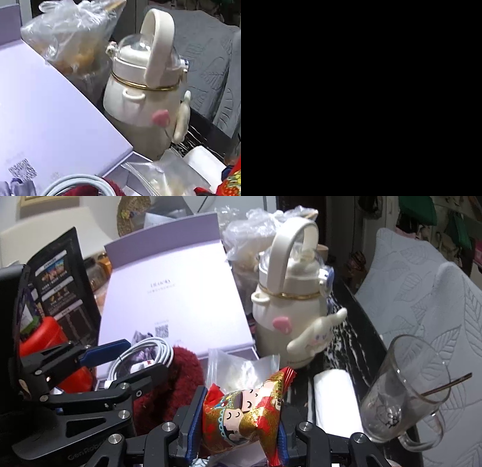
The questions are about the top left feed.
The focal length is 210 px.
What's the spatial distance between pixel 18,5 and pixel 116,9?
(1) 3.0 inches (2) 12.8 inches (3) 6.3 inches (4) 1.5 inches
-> (3)
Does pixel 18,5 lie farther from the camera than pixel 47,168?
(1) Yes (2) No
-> (1)
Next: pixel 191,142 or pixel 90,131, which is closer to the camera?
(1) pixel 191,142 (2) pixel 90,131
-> (2)
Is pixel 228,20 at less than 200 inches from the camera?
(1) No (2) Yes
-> (2)
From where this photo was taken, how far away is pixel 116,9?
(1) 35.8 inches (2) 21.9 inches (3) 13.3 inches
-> (3)
